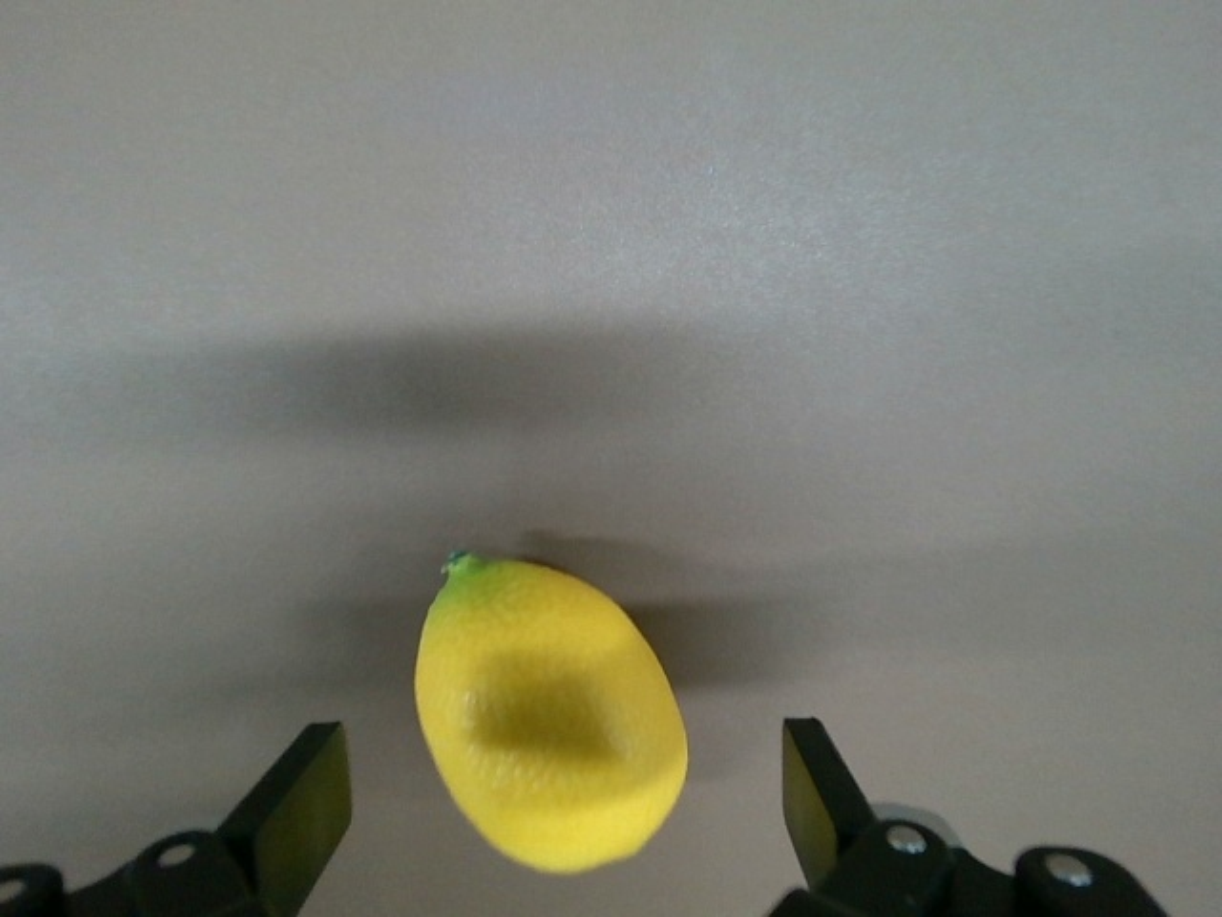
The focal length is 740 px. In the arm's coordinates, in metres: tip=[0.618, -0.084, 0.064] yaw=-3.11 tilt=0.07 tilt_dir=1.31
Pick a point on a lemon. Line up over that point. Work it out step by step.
Lemon: pixel (545, 698)
Spot straight below the gripper: (572, 694)
Offset right in the image: about -0.006 m
Offset up in the image: about -0.001 m
Image right, in the arm's axes = (cos(yaw), sin(yaw)) = (cos(-3.11), sin(-3.11)) = (-1.000, -0.032)
Image up, in the arm's axes = (-sin(yaw), cos(yaw)) = (0.032, -1.000)
Move = offset right * image right + offset up * image up = -0.006 * (-1.000, -0.032) + (-0.001) * (0.032, -1.000) = (0.006, 0.001) m
New position = tip + move = (0.618, -0.084) + (0.006, 0.001) = (0.624, -0.083) m
Length of the move = sqrt(0.006^2 + 0.001^2) = 0.006 m
Lined up already (within 0.02 m)? 0.006 < 0.02, so yes
